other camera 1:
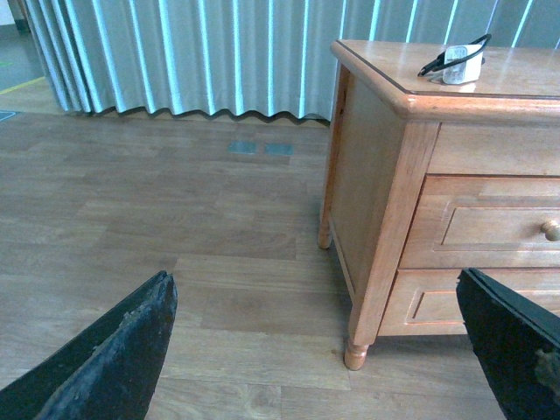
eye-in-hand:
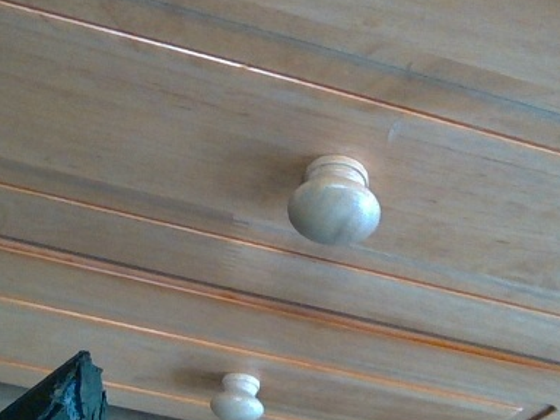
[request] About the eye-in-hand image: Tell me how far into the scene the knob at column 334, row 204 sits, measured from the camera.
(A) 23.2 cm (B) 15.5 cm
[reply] (B) 15.5 cm
